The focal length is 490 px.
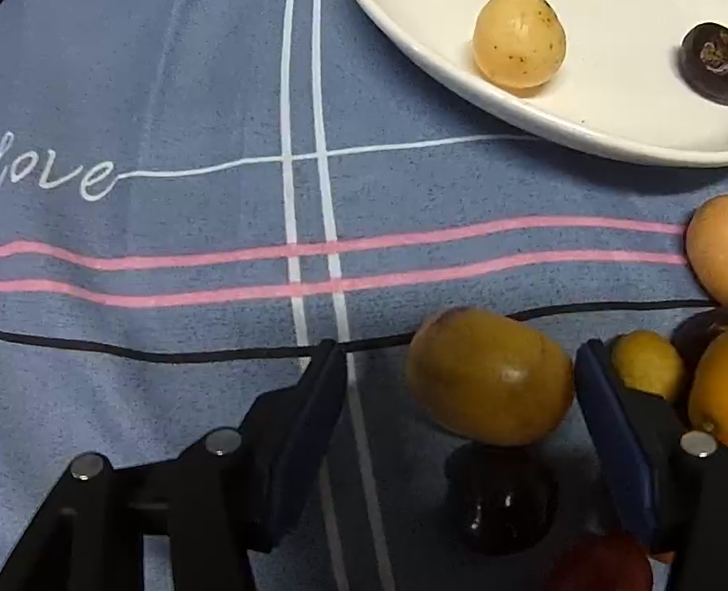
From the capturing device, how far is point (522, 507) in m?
0.117

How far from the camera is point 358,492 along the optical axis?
14.0 centimetres

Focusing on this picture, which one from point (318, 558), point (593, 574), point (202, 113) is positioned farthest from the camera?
point (202, 113)

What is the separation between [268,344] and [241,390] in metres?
0.017

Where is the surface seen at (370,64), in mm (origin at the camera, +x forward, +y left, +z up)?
(191, 0, 97)

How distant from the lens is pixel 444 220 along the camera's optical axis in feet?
0.548

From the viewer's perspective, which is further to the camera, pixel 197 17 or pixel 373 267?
pixel 197 17

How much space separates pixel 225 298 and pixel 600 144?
133 millimetres

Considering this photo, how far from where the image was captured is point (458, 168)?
0.571 ft

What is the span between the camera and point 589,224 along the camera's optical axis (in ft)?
0.544

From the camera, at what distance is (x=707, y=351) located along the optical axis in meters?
0.112

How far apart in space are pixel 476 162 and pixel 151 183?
126mm

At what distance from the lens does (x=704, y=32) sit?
0.543 ft

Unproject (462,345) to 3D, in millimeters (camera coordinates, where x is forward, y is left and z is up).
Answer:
(115, -23, -12)

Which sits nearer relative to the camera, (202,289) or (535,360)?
(535,360)

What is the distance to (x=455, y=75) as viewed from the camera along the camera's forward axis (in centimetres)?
14.7

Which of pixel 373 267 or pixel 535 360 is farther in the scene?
pixel 373 267

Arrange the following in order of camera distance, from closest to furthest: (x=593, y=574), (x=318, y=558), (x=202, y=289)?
(x=593, y=574)
(x=318, y=558)
(x=202, y=289)

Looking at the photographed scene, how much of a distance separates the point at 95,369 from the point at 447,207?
0.448 ft

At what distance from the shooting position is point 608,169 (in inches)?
6.87

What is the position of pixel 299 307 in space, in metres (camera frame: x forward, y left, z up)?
(0.158, 0.021, -0.004)

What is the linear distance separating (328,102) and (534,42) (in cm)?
8.4

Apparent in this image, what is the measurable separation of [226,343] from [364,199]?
0.226 feet
